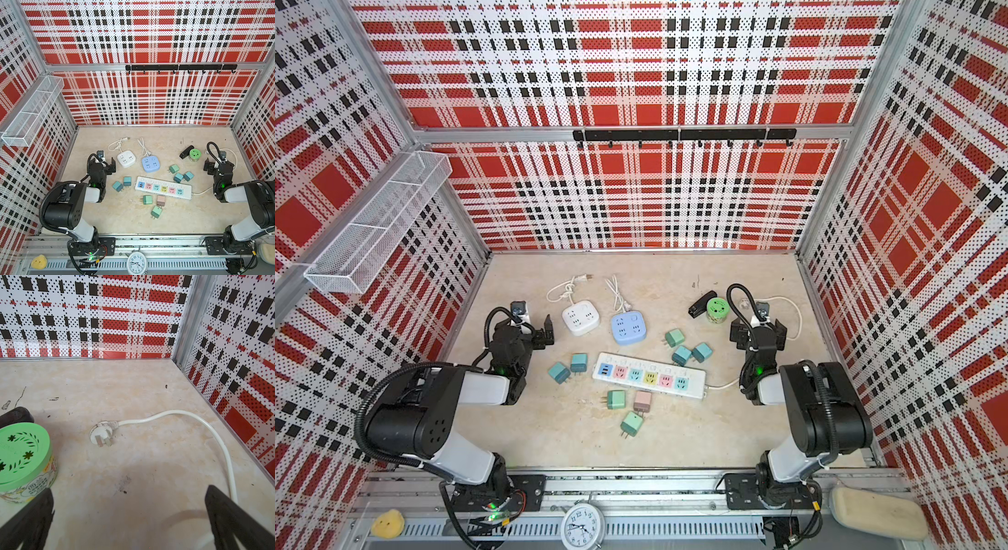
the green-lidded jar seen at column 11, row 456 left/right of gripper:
Left
